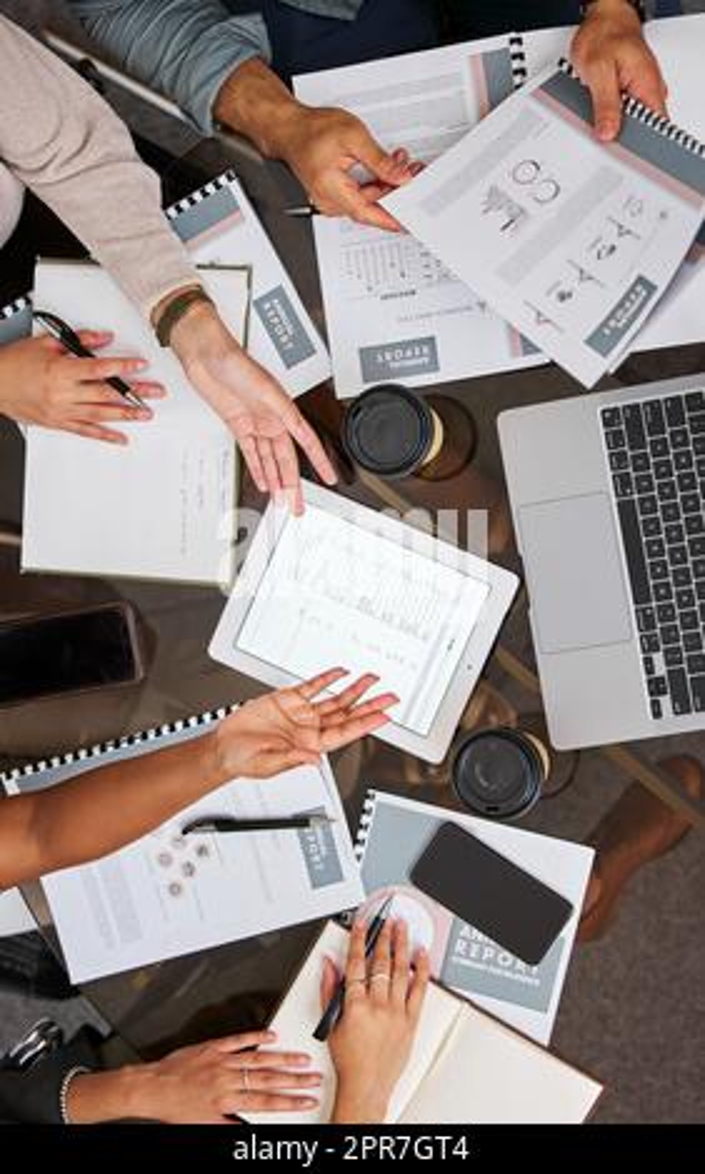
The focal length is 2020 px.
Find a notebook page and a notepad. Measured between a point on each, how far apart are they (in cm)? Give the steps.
Notebook page: at (141, 475), depth ≈ 171.3 cm
Notepad: at (441, 1062), depth ≈ 164.9 cm
Difference across the image ≈ 54.5 cm
Depth difference = 171.3 - 164.9 = 6.4 cm
Total distance = sqrt(difference across the image^2 + depth difference^2) = sqrt(54.5^2 + 6.4^2) = 54.9 cm
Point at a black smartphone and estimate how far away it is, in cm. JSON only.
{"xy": [491, 892], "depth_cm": 164.9}
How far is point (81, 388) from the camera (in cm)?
169.8
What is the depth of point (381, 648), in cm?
167.1
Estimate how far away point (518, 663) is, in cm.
165.6
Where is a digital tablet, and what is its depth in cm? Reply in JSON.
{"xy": [366, 613], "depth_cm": 167.6}
